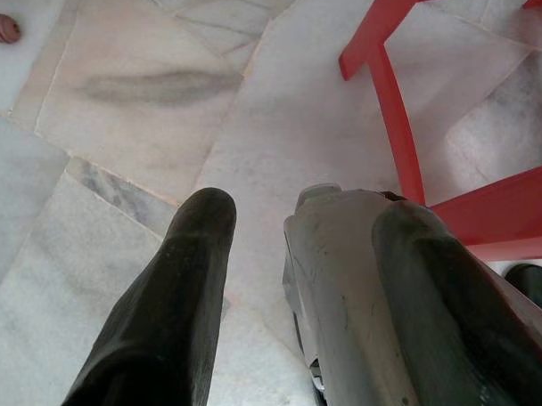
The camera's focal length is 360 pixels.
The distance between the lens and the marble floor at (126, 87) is 58.3 centimeters.
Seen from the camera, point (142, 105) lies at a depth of 57.8 centimeters.
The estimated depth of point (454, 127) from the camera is 54.8 centimeters.
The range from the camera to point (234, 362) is 53.9 centimeters.
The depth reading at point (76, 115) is 58.5 centimeters.
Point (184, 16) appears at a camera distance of 58.5 centimeters.
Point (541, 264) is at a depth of 52.9 centimeters.
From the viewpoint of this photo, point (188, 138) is 56.8 centimeters away.
